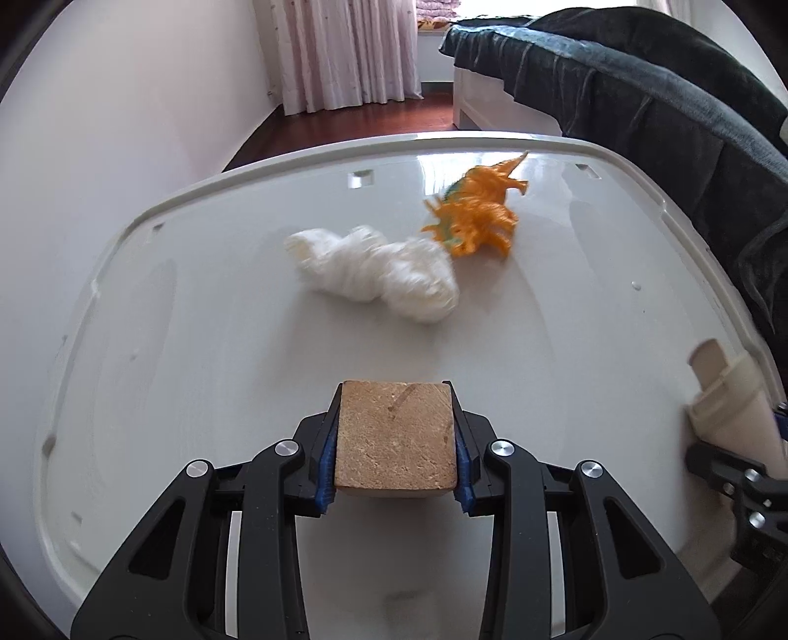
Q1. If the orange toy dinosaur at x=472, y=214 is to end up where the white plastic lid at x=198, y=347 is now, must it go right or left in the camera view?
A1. left

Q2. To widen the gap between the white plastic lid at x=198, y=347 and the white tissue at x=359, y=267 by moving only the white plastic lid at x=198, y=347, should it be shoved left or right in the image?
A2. left

